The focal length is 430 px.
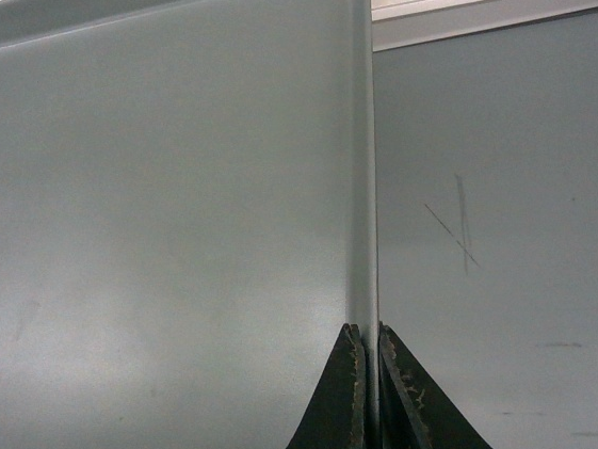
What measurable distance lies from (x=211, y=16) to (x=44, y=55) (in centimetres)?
8.5

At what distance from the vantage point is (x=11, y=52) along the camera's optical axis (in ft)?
0.712

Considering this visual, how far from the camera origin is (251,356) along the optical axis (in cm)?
11.3

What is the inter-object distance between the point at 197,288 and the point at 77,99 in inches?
4.50

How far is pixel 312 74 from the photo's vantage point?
15.4cm

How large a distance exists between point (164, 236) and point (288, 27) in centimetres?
9.3

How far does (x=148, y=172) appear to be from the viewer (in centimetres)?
15.3

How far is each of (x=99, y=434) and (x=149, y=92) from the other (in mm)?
126

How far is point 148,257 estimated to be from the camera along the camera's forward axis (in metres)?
0.135

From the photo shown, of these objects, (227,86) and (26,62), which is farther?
(26,62)

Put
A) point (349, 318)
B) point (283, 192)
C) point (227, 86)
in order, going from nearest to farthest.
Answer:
point (349, 318) < point (283, 192) < point (227, 86)

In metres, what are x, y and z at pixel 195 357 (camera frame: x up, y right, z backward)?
(-0.037, -0.028, -0.117)

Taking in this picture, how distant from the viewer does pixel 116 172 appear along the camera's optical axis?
0.158 metres

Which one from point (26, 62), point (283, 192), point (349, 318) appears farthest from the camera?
point (26, 62)

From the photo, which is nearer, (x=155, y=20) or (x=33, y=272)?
(x=33, y=272)

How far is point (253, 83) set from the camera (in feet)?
0.529

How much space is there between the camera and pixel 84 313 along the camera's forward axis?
0.134 m

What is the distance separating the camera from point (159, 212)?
0.465 ft

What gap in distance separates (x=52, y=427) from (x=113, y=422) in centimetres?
2.1

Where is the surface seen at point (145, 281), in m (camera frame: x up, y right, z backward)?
(-0.017, -0.047, -0.132)

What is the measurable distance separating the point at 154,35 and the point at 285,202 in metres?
0.112

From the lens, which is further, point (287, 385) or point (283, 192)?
point (283, 192)

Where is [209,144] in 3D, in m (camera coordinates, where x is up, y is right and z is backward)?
(0.028, -0.031, -0.151)
